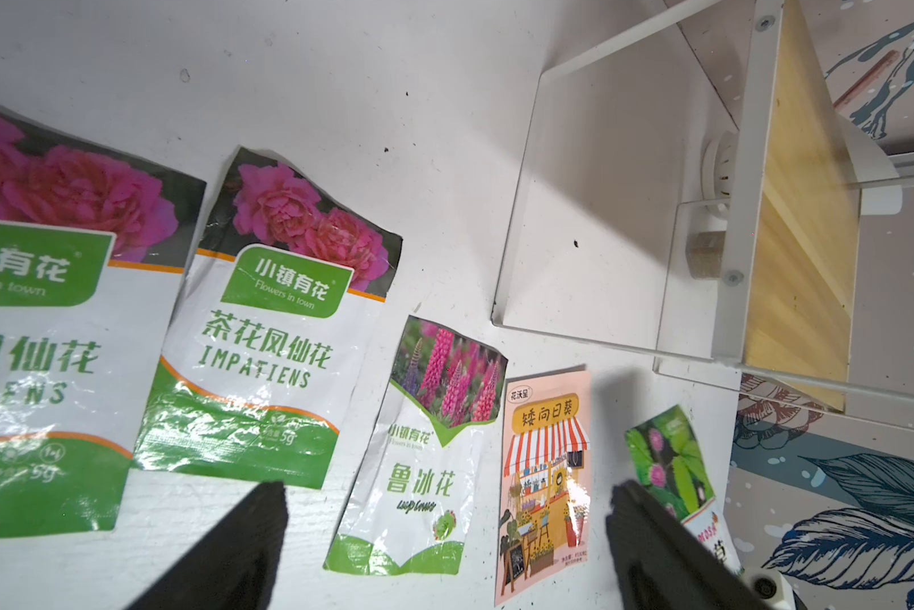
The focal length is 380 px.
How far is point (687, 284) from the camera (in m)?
0.517
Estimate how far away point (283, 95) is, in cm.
20.5
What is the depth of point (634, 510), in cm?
8.5
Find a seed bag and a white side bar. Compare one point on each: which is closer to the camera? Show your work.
Seed bag: pixel (51, 226), depth ≈ 15.0 cm
White side bar: pixel (732, 303), depth ≈ 17.2 cm
Compare the depths: 15.0 < 17.2
Answer: seed bag
